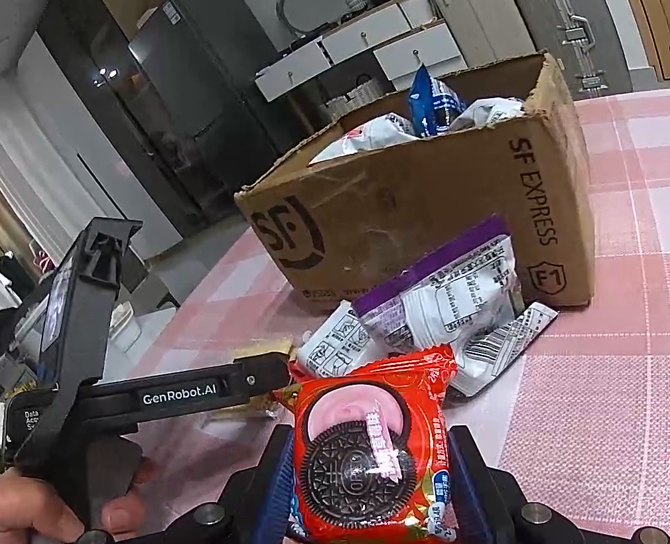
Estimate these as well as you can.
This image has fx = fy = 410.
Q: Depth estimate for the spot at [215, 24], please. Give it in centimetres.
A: 219.5 cm
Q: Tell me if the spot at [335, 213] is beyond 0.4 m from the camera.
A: No
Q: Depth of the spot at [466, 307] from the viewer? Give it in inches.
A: 6.7 in
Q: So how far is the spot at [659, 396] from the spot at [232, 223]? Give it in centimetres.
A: 328.7 cm
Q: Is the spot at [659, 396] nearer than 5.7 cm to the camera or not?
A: No
